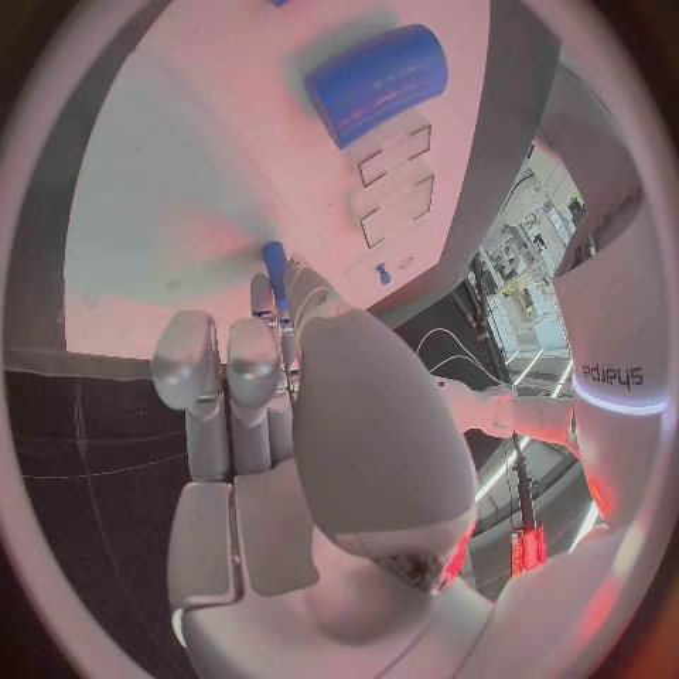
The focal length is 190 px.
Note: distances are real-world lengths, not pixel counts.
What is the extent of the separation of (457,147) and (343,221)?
0.122m

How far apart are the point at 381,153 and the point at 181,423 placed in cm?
80.5

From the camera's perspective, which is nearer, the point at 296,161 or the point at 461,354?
the point at 296,161

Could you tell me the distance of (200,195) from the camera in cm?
8.1

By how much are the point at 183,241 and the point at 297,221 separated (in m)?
0.082

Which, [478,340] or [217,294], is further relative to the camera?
[478,340]

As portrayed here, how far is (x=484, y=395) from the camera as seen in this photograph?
0.405m

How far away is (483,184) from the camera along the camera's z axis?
175mm

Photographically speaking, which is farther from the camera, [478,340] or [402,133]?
[478,340]

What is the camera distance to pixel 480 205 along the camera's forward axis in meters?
0.218

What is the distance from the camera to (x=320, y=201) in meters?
0.124

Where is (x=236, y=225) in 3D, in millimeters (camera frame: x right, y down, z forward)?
(-64, -60, 110)

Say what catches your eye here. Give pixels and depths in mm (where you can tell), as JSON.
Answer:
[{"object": "small blue peg", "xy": [276, 268], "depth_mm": 127}, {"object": "board", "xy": [157, 211]}]

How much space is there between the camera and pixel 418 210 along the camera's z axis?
0.144 metres

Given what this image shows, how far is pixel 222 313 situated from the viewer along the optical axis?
0.590 ft

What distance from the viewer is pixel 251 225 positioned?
0.115m

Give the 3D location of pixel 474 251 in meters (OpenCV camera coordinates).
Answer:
(0.349, -0.174, 0.378)

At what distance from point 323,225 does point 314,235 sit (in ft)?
0.035
